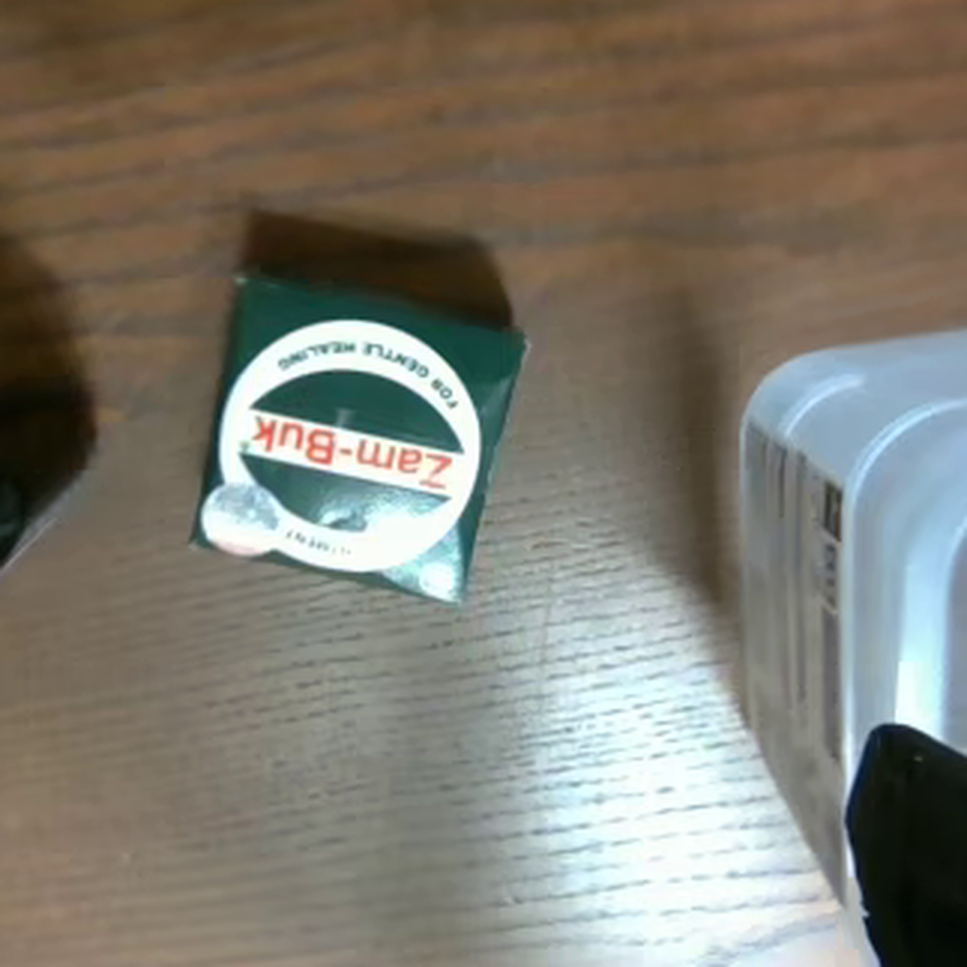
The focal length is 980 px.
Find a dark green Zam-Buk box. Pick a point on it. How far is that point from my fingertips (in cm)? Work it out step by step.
Where the fingertips would meet: pixel (356, 781), depth: about 9.5 cm
Dark green Zam-Buk box: pixel (366, 378), depth: about 20.5 cm
Forward = object depth - fingertip depth = 20.5 - 9.5 = 11.0 cm
Right of the fingertips: about 0.1 cm
Down from the fingertips: about -4.6 cm
Straight-line distance = sqrt(forward^2 + right^2 + down^2) = sqrt(11.0^2 + 0.1^2 + (-4.6)^2) = 11.9 cm
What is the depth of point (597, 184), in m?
0.221
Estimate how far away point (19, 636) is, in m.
0.252
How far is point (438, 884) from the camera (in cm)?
26.8
